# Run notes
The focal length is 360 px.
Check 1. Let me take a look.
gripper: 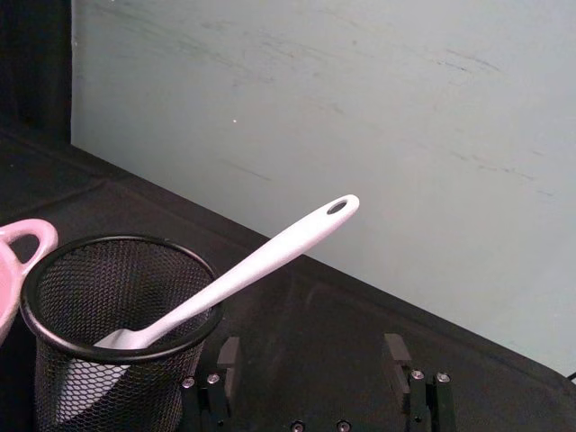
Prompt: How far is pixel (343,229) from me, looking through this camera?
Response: Roughly 0.746 m from the viewpoint.

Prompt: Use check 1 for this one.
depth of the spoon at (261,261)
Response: Roughly 0.166 m.

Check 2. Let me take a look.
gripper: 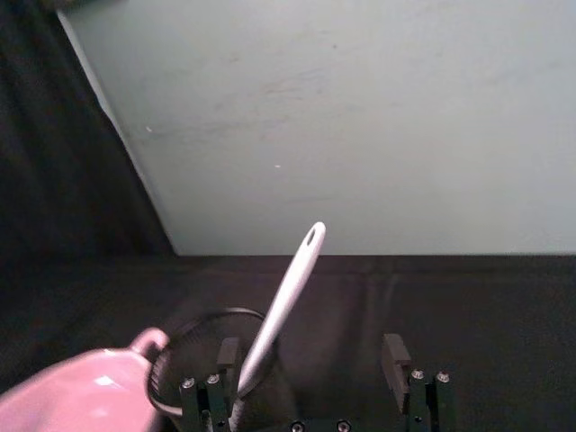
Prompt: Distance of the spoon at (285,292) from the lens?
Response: 0.207 m.

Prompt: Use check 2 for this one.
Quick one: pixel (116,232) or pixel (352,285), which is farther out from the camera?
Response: Pixel (116,232), I'd say.

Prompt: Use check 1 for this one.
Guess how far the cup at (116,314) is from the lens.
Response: About 0.221 m from the camera.

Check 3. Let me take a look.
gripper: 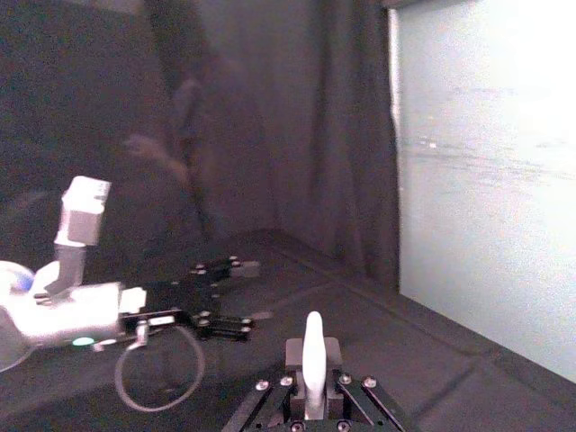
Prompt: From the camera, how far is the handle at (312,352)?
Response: 0.134 m from the camera.

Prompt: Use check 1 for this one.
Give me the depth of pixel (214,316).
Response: That's 0.173 m.

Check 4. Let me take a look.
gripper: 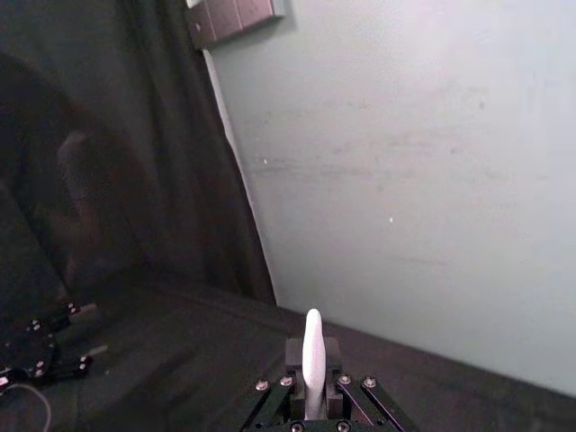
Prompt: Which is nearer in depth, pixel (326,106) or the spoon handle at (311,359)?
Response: The spoon handle at (311,359) is closest.

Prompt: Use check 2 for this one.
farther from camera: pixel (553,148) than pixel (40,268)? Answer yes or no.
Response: no

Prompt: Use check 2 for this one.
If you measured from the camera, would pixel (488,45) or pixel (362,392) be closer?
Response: Pixel (362,392) is in front.

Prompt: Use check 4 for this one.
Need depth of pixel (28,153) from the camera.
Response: 0.708 m or so.

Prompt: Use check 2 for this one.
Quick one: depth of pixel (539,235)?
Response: The camera is 0.675 m from pixel (539,235).

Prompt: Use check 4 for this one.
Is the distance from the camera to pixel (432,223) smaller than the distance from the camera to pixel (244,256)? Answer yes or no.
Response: yes

